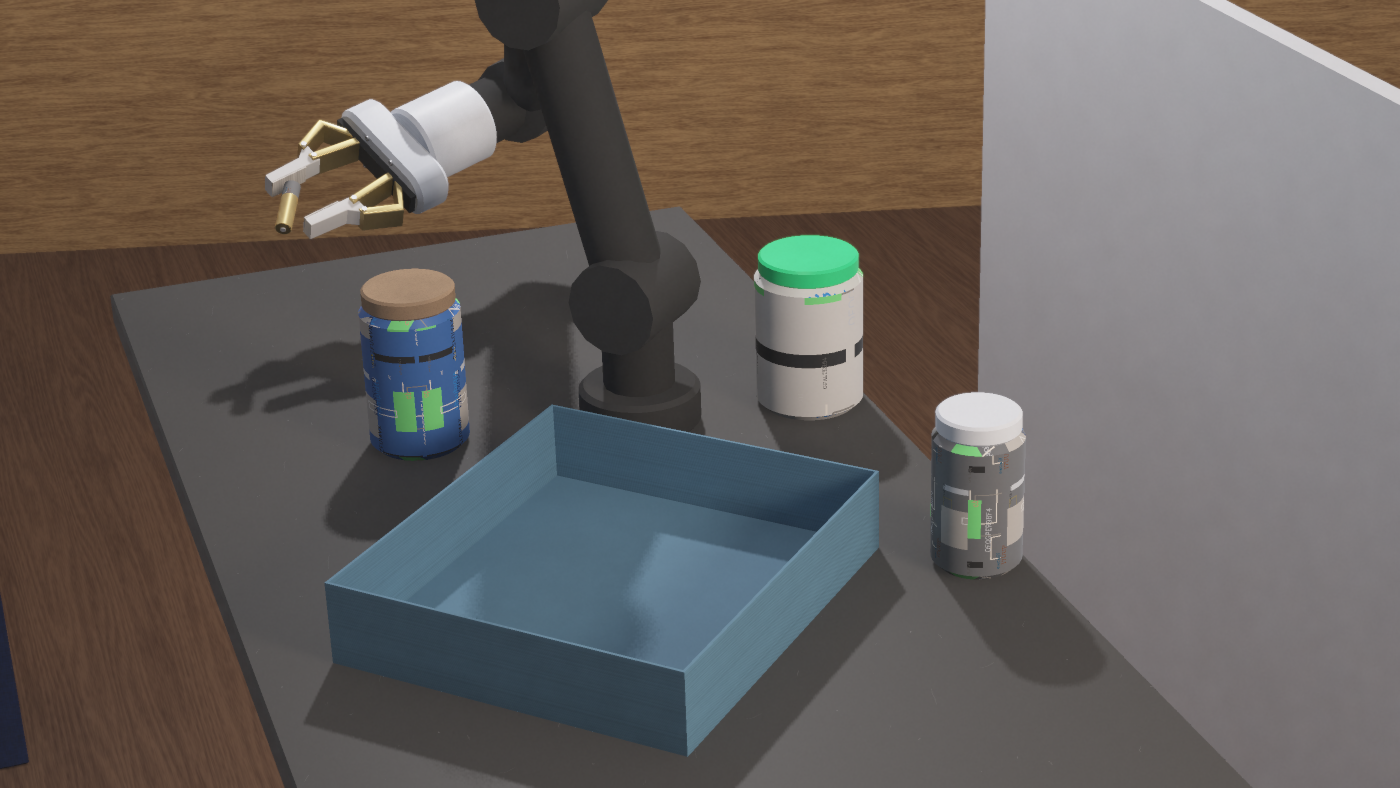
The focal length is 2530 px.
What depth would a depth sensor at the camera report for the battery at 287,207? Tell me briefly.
Somewhere near 7.0 ft.
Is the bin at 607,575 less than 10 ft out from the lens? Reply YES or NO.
YES.
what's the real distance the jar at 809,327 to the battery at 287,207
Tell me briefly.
Roughly 1.5 ft.
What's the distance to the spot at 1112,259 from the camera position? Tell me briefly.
About 7.8 ft.
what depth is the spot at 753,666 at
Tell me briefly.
The spot at 753,666 sits about 5.5 ft away.
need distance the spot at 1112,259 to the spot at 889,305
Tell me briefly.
I get 6.7 ft.
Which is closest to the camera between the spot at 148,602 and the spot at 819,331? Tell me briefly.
The spot at 819,331, it seems.
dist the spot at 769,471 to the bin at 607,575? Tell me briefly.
The distance is about 0.5 ft.
